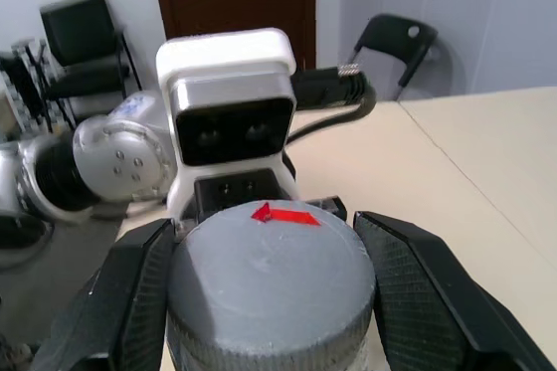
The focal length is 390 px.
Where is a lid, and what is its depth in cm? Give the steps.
Pixel: (272, 296)
Edge pixels: (169, 291), (373, 291)
Apparent size = 373 − 169 = 204 px
Physical size ≈ 4.3 cm
Distance = focal length × physical size / apparent size = 390 × 4.3 / 204 = 8.2 cm
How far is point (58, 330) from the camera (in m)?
0.061
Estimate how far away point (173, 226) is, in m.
0.094
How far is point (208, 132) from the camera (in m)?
0.138
